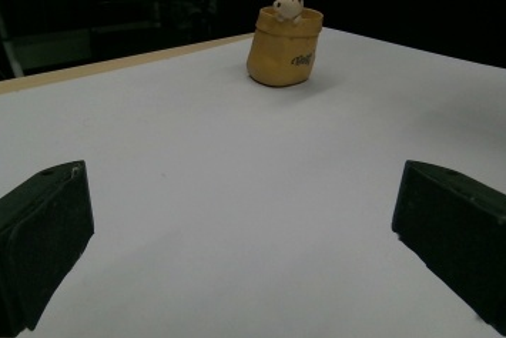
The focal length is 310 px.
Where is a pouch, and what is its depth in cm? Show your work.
Position in the image: (284, 46)
Edges: (254, 36), (315, 50)
Size in pixels = √((315 - 254)² + (50 - 36)²) = 63 px
True size ≈ 7.4 cm
Depth = focal length × true size / size in pixels = 310 × 7.4 / 63 = 36.4 cm
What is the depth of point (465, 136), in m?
0.30
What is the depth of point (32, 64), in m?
1.40
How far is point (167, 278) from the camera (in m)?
0.16
